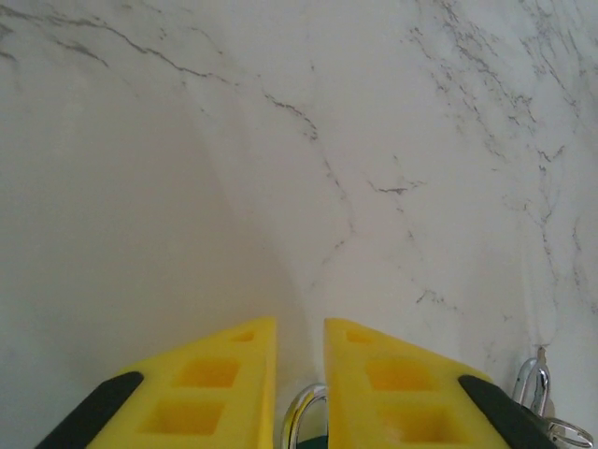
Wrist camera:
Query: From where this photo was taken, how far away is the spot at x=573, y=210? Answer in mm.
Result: 196
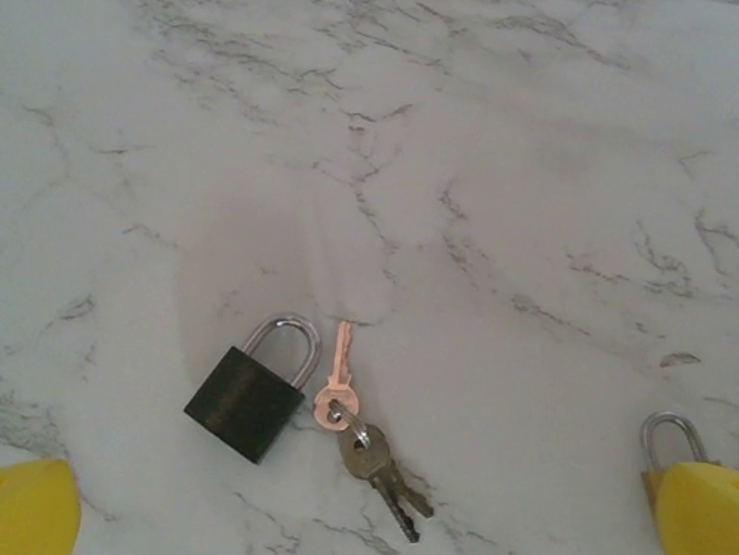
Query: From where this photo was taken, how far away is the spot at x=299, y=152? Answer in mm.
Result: 248
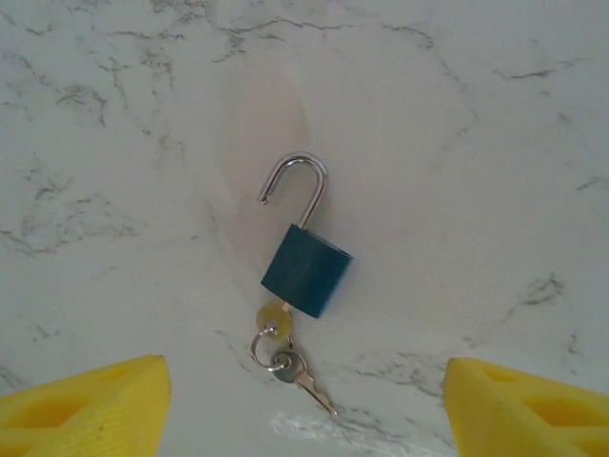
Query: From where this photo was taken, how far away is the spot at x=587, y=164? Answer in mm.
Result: 119
